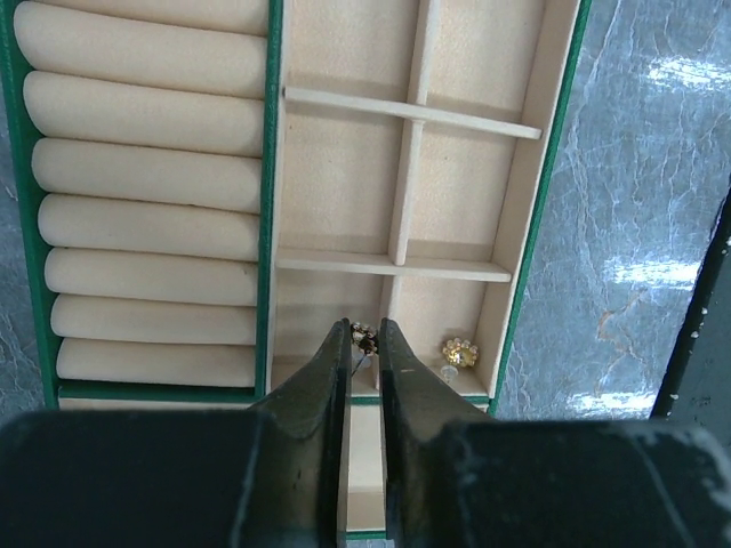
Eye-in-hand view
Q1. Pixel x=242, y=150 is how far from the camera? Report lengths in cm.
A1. 13.0 centimeters

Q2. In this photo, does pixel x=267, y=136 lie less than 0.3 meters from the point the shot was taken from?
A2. yes

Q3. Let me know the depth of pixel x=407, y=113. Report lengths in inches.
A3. 5.1 inches

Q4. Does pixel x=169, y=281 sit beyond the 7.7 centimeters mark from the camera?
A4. yes

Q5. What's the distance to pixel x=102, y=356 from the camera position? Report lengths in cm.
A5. 14.4 centimeters

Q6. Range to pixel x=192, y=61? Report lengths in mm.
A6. 120 millimeters

